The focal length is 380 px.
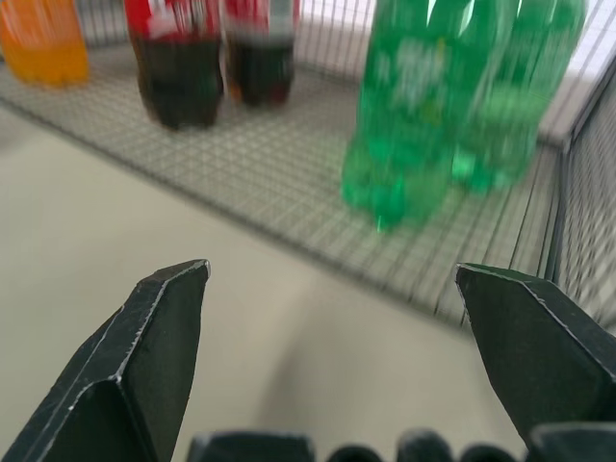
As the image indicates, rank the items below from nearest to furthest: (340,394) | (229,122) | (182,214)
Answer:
(340,394)
(182,214)
(229,122)

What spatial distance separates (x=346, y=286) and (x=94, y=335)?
129 mm

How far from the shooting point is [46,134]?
0.839ft

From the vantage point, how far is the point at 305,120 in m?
0.32

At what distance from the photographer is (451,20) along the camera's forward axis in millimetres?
153

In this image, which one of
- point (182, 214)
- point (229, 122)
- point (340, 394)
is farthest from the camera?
point (229, 122)

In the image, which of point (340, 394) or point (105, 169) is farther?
point (105, 169)

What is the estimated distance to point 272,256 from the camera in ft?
0.62

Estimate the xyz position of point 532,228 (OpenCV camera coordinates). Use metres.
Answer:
(0.142, -0.003, 0.234)

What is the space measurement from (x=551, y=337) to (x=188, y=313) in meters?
0.07

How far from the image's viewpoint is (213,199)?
0.22 meters

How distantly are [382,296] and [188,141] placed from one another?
0.17m

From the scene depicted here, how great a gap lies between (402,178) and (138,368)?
176 millimetres

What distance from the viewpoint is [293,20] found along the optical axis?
0.32 metres

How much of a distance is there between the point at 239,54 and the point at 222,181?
12.9 cm

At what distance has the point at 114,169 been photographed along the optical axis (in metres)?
0.23

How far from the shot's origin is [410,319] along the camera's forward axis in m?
0.17

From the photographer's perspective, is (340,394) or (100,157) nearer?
(340,394)

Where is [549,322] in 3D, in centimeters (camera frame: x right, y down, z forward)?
(4.5, 1.6, 6.8)

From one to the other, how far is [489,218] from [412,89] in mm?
110

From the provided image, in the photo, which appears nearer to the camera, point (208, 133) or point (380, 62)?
point (380, 62)

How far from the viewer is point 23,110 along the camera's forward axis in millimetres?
278

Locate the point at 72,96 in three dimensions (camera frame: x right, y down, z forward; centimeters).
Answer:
(-18.4, -10.9, 30.0)
